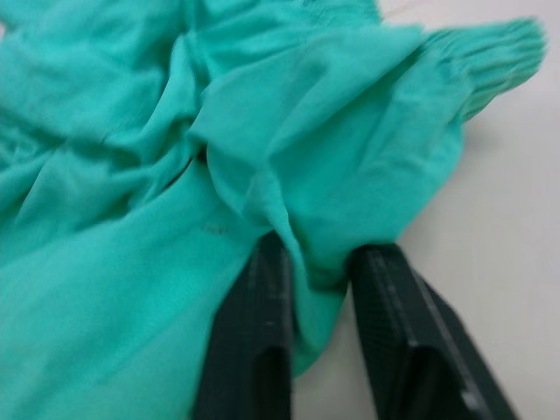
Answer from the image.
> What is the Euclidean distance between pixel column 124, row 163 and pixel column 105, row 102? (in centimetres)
2cm.
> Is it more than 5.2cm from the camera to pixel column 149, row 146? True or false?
True.
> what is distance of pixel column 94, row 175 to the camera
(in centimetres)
12cm.
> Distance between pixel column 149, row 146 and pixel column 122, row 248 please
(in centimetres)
4cm.
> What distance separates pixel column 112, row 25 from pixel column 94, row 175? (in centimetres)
5cm.
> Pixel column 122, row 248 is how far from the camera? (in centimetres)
10cm.
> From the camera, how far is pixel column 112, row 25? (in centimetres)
12cm.
